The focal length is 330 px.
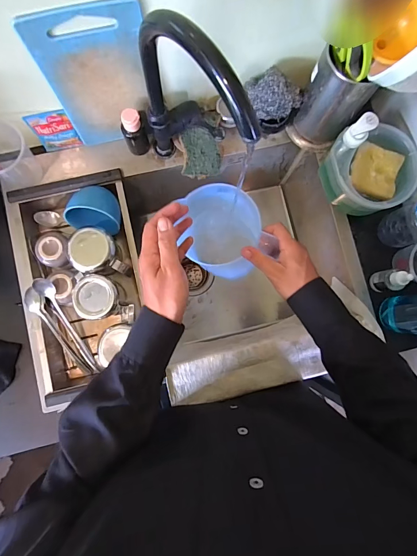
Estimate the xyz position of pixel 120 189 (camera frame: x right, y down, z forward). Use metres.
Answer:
(-0.160, -0.161, 0.597)

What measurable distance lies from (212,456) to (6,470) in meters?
1.512

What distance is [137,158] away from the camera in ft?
1.975

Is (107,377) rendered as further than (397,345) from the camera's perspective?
No

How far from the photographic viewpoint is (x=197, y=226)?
0.630m

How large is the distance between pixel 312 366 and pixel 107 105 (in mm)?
553

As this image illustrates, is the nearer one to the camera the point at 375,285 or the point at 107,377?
the point at 107,377

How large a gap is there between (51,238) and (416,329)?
2.093ft

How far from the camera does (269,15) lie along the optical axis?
1.518 feet

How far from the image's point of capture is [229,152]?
61.6 cm

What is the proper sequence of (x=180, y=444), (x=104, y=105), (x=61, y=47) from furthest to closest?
(x=104, y=105)
(x=61, y=47)
(x=180, y=444)

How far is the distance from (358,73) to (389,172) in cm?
17.2

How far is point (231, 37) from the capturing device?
1.473ft

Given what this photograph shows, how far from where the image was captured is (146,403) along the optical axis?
14.91 inches

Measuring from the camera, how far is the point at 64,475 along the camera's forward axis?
1.110 feet

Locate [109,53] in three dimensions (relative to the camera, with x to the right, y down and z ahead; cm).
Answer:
(-13.1, -29.8, 43.5)

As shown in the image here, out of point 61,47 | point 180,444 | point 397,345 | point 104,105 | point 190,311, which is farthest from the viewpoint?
point 190,311

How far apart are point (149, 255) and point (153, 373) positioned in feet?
0.461

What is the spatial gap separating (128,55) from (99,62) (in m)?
0.042

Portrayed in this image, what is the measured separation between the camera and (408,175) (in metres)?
0.551

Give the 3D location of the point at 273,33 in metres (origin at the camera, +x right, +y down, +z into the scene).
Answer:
(0.096, -0.365, 0.488)

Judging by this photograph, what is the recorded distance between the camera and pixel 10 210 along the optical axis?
1.920 feet
